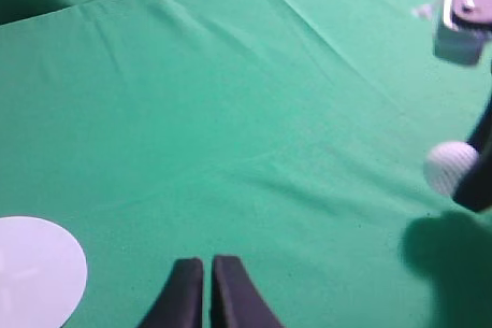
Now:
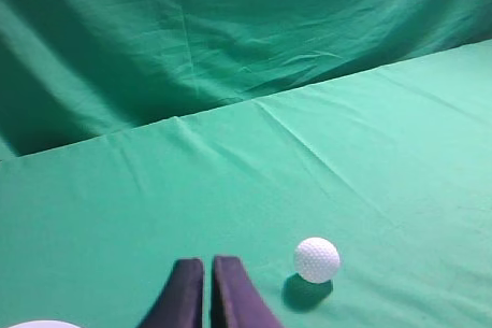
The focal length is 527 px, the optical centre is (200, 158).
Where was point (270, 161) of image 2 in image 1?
[264, 38]
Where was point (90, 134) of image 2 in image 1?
[60, 4]
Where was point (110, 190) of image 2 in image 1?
[84, 71]
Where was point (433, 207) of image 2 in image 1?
[444, 90]
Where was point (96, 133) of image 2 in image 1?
[66, 3]
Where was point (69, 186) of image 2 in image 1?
[38, 65]
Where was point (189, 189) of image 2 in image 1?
[174, 70]
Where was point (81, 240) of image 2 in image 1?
[54, 127]
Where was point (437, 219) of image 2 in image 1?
[448, 105]
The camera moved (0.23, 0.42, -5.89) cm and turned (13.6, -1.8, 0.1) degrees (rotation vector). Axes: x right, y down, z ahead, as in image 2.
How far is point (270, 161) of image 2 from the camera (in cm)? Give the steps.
Match in image 1: (264, 38)
Lens distortion: small
Without the rotation = (264, 38) rotated by (-13.6, 1.8, -0.1) degrees = (279, 165)
Disparity in x = 279 - 270 = 9 px, too small to triangulate
Depth by eye ≈ 67.2 cm
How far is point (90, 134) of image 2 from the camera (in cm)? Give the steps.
Match in image 1: (60, 4)
Lens distortion: small
Without the rotation = (60, 4) rotated by (-13.6, 1.8, -0.1) degrees = (83, 134)
Disparity in x = 83 - 90 = -7 px, too small to triangulate
Depth by eye ≈ 79.6 cm
